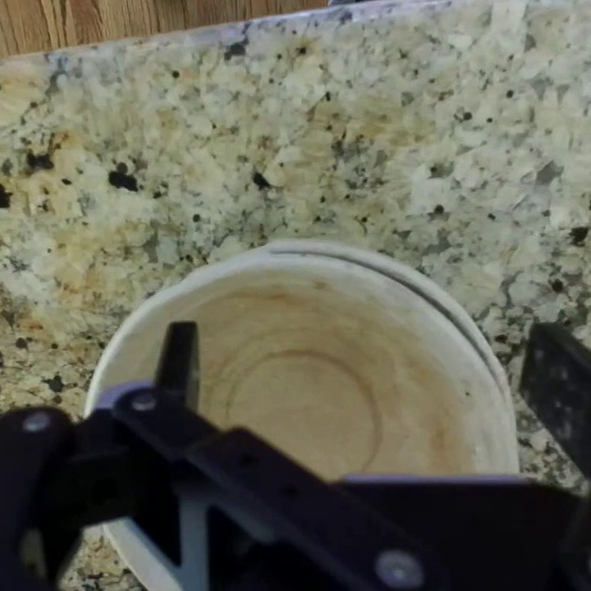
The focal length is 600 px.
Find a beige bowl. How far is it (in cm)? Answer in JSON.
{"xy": [344, 370], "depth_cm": 33.5}
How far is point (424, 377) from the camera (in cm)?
30.6
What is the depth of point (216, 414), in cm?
35.3
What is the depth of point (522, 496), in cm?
9.3
